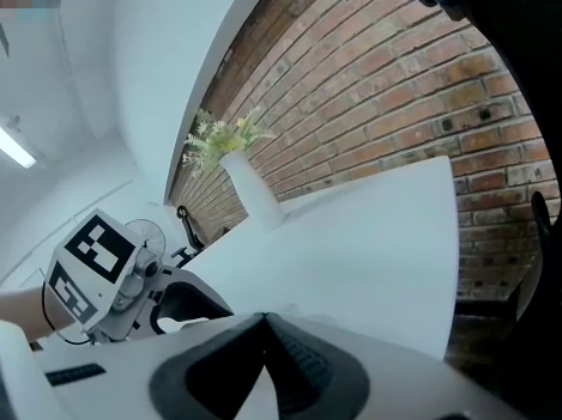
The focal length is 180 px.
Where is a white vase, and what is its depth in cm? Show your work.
Location: (254, 192)
Edge pixels: (240, 198), (264, 182)
Size in the image = sqrt((264 - 240)^2 + (198 - 182)^2) = 29 px
Physical size ≈ 7.8 cm
Depth = focal length * physical size / size in the image = 180 * 7.8 / 29 = 48.4 cm
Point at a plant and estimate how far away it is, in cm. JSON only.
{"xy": [222, 135], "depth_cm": 43.2}
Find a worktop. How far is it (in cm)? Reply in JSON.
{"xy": [369, 243], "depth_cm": 21.7}
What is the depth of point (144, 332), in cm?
14.0
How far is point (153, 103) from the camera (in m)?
1.043
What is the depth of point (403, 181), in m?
0.302
